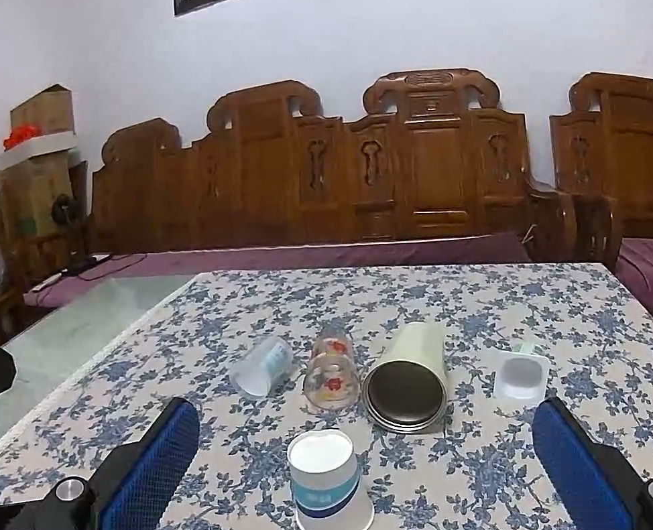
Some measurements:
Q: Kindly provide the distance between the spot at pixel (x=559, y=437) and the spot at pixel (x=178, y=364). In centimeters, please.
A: 62.1cm
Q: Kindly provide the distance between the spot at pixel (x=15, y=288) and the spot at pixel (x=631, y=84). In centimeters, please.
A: 283.0cm
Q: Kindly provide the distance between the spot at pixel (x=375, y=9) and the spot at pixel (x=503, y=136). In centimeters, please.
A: 72.2cm
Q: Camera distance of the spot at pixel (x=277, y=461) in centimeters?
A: 40.0cm
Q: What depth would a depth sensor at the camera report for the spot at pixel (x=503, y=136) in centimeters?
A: 138.9cm
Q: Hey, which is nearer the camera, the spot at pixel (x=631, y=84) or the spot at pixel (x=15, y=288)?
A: the spot at pixel (x=631, y=84)
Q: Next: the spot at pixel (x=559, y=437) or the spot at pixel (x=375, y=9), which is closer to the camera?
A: the spot at pixel (x=559, y=437)
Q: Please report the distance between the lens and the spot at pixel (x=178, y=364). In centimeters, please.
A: 61.9cm
